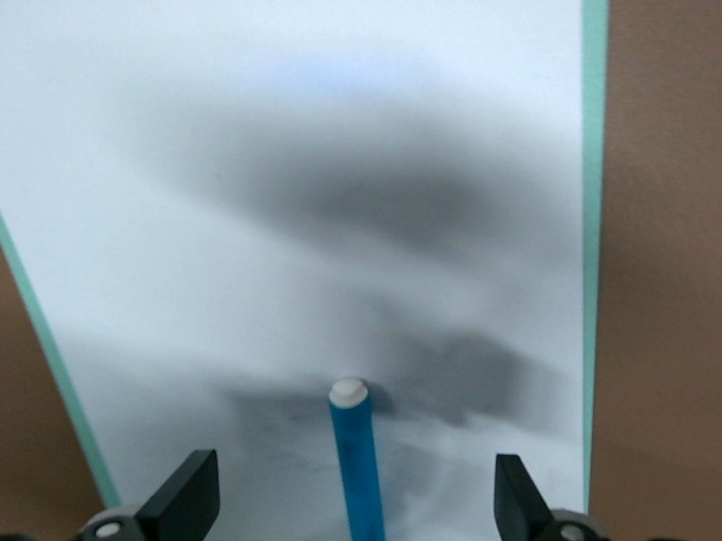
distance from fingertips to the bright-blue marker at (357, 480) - 3.3 cm.
